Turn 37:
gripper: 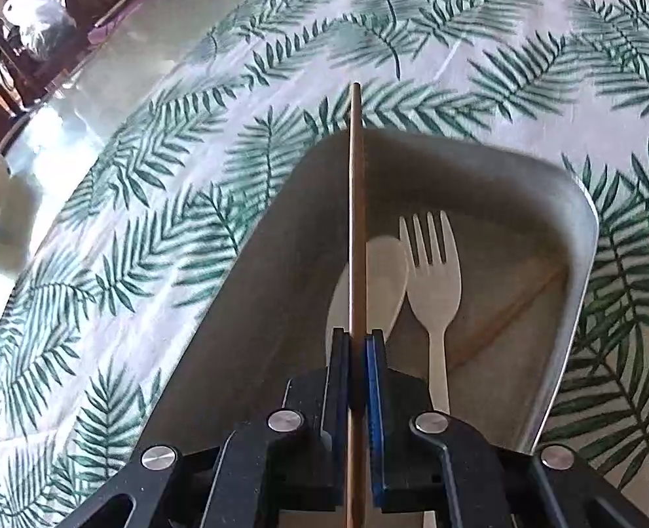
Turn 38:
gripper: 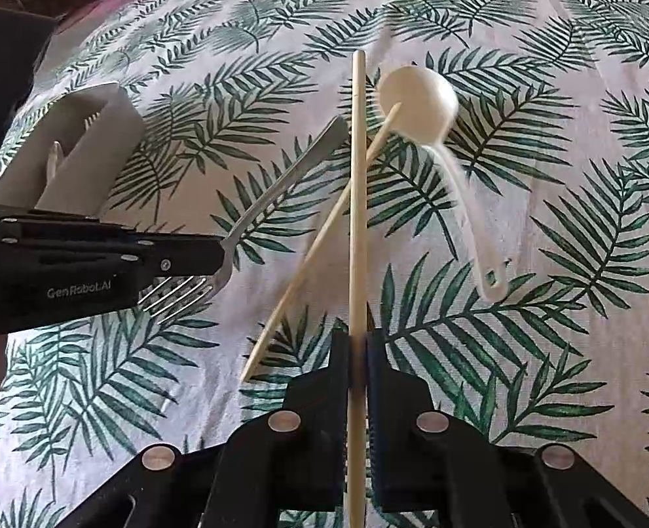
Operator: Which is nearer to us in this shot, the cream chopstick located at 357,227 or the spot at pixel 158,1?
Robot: cream chopstick located at 357,227
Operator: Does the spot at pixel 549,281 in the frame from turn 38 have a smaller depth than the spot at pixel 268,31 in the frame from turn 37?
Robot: Yep
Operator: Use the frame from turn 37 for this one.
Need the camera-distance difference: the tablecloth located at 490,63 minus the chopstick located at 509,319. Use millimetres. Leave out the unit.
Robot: 78
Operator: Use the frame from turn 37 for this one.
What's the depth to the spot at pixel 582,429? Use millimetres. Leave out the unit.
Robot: 127
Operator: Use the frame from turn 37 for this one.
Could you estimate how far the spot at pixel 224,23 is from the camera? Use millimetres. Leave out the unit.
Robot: 413
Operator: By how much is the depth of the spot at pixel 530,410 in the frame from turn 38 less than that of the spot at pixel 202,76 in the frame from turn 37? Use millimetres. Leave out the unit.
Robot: 198
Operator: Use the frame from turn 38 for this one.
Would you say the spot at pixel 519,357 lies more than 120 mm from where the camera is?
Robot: Yep
